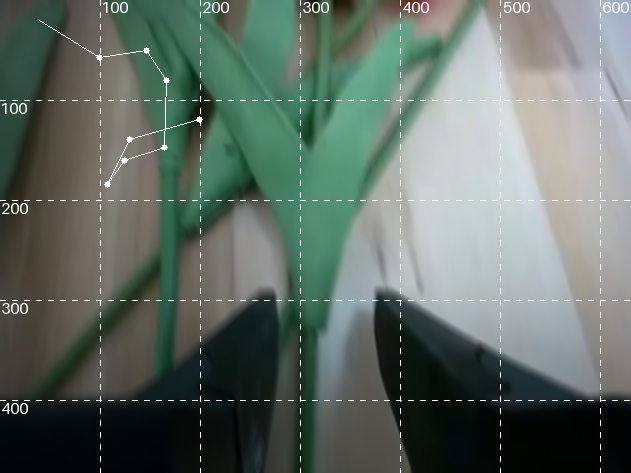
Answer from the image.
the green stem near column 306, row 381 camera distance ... 4in.
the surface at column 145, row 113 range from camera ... 5in.
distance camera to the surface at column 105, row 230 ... 5in.
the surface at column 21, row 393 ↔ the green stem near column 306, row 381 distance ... 3in.
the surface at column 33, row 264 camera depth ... 4in.
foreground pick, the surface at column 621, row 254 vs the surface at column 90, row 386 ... The surface at column 90, row 386.
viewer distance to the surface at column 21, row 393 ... 4in.
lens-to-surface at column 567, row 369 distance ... 5in.
